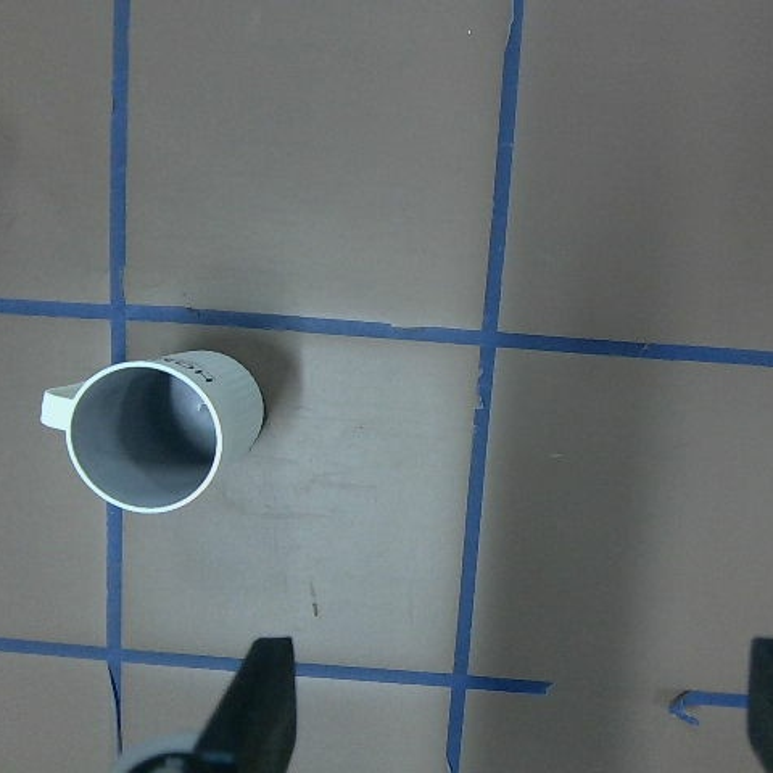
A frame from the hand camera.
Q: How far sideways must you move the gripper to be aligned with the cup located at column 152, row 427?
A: 21.0 cm left
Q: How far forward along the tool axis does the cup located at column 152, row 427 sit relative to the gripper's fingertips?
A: 32.1 cm
